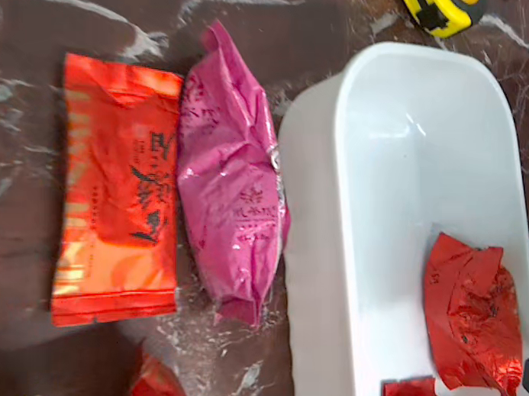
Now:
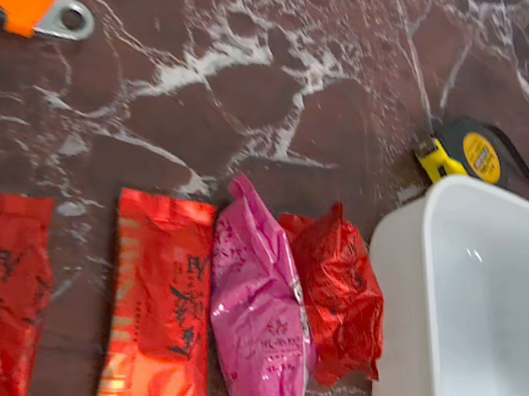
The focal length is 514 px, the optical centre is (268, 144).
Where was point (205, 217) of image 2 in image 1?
[168, 86]
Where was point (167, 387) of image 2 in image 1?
[132, 274]
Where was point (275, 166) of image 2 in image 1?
[235, 10]
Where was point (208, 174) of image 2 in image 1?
[156, 29]
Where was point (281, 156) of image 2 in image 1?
out of view
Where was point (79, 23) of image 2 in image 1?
out of view
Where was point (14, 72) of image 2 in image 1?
out of view
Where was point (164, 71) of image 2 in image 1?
out of view
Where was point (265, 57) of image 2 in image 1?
out of view
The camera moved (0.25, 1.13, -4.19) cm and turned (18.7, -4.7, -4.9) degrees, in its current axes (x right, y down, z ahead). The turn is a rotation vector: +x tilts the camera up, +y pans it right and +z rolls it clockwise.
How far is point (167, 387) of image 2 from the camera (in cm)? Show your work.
In image 1: (132, 274)
Lens distortion: small, but non-square pixels can throw off triangulation
Depth by eye ≈ 24.7 cm
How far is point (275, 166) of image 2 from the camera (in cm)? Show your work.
In image 1: (235, 10)
Lens distortion: small, but non-square pixels can throw off triangulation
Depth by eye ≈ 34.1 cm
